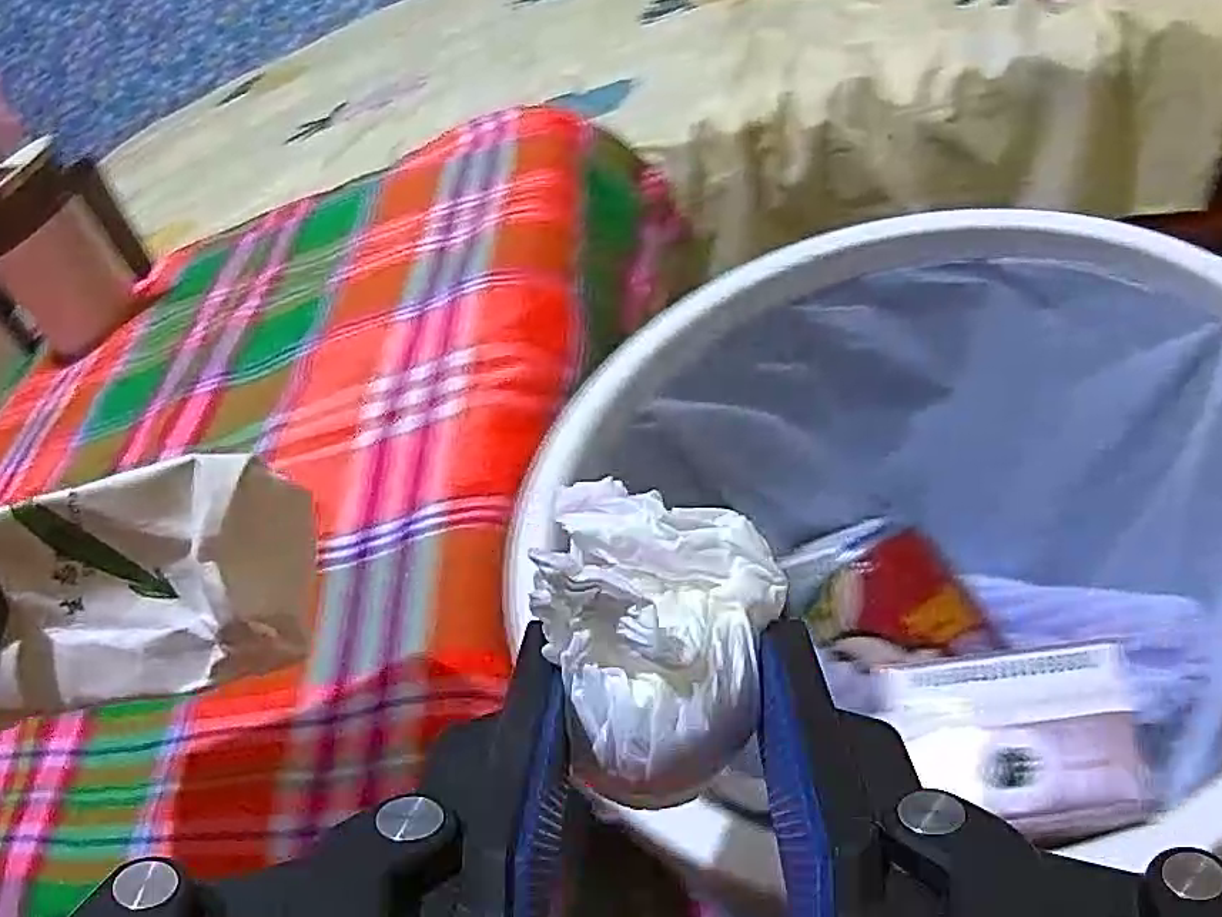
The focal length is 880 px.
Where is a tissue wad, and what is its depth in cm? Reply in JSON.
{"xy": [653, 643], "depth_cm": 10.5}
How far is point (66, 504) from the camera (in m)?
0.145
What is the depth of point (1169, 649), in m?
0.235
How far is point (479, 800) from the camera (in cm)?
8.1
